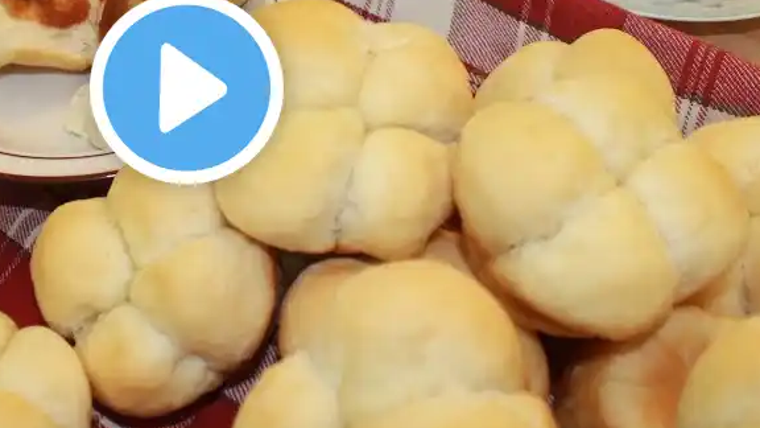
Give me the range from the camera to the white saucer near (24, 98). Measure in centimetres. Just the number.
49

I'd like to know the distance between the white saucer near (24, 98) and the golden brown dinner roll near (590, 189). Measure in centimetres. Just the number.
22

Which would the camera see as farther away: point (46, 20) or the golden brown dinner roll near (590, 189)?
point (46, 20)

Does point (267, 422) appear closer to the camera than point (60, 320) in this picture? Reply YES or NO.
YES

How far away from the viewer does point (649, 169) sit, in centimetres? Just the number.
33

